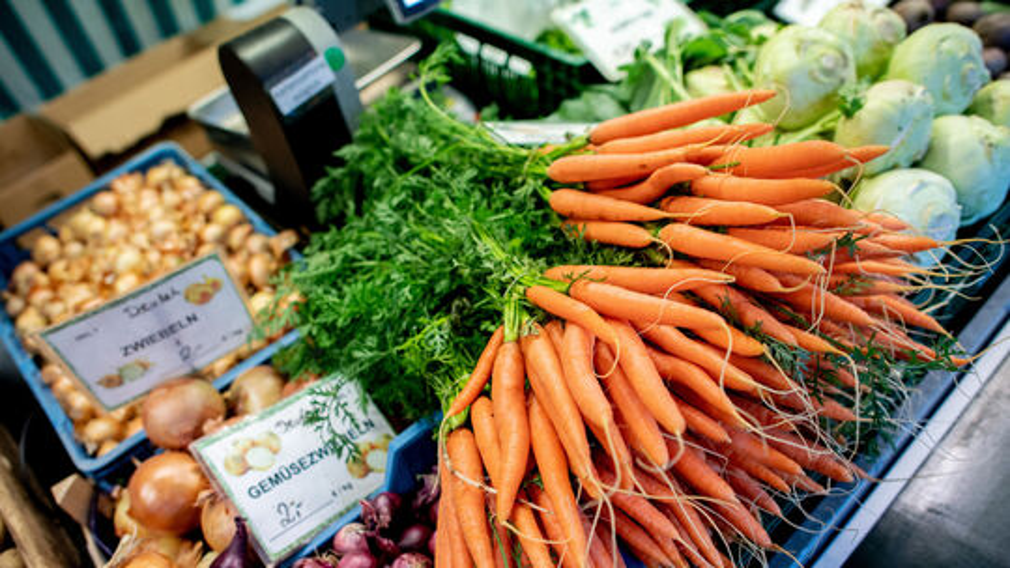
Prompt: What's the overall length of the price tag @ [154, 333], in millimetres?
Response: 195 mm.

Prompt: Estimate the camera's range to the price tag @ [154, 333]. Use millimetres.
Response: 682 mm.

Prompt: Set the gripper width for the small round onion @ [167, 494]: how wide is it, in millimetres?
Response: 76 mm.

